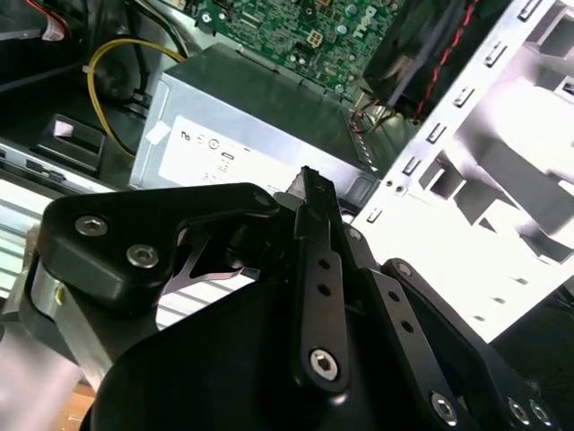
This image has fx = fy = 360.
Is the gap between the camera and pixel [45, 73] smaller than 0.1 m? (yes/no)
No
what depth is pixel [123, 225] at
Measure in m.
About 0.082 m.
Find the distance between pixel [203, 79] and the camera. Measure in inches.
Roughly 8.5 in.
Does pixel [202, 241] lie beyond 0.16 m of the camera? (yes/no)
No
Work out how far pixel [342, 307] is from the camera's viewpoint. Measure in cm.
Approximately 8.2 cm.
